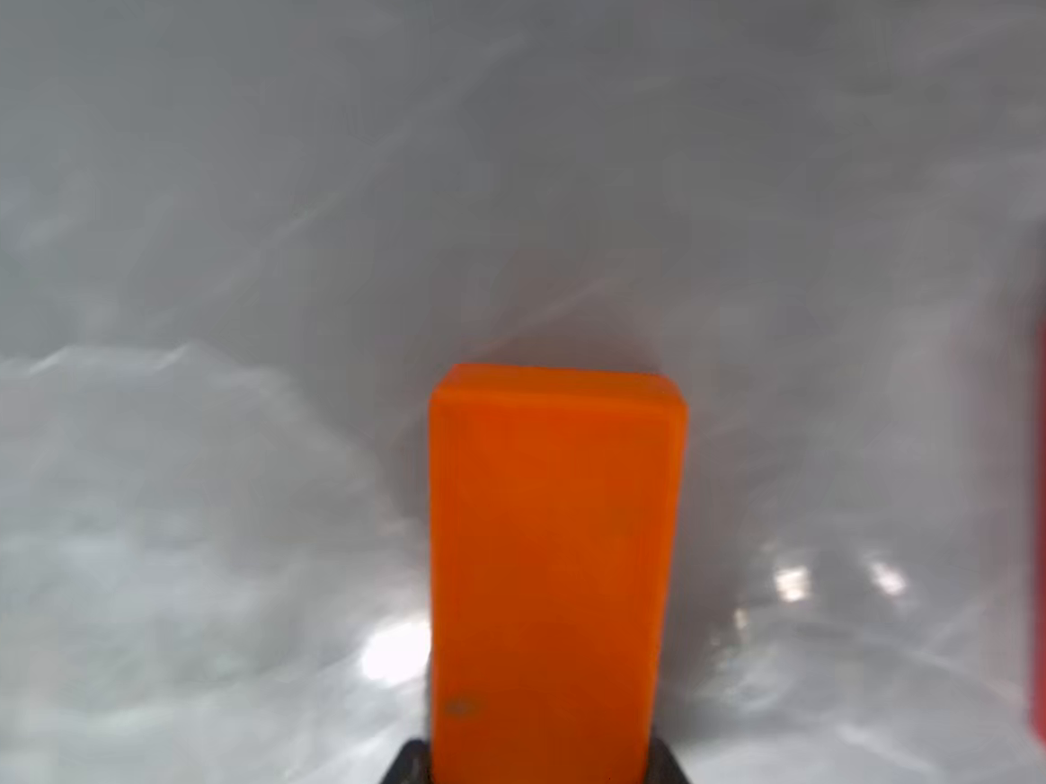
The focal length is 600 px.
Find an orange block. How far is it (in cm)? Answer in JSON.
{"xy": [553, 448], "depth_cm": 7.1}
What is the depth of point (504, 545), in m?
0.074
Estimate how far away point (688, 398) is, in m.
0.082
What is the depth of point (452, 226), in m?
0.078
